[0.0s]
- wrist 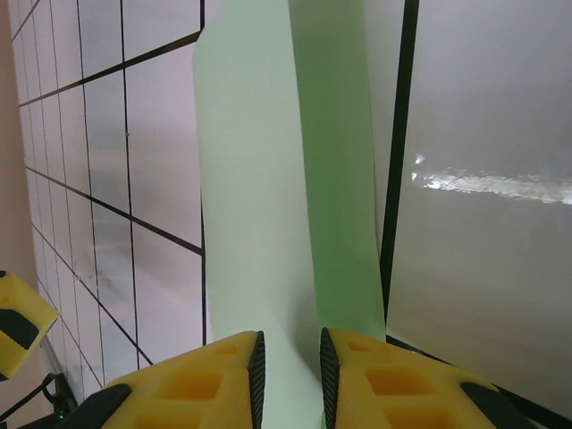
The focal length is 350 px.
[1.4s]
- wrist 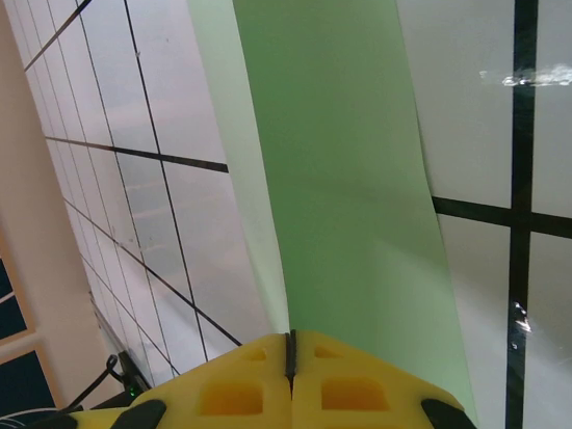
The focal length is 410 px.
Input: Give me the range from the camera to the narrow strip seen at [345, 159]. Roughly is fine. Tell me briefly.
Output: Roughly 11 cm from the viewpoint.
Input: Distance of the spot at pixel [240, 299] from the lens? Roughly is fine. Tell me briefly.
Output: 20 cm, roughly.
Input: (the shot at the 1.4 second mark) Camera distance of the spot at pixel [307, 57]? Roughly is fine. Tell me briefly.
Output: Somewhere near 11 cm.
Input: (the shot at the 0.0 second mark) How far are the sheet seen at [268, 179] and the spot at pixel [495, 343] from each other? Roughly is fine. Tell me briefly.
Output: Looks like 8 cm.
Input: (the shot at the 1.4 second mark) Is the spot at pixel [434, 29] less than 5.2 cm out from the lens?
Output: no
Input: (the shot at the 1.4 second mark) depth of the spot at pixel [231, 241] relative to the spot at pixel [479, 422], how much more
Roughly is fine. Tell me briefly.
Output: 9 cm.
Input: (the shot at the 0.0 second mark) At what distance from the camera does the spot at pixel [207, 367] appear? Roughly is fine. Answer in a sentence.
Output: It's about 7 cm away.
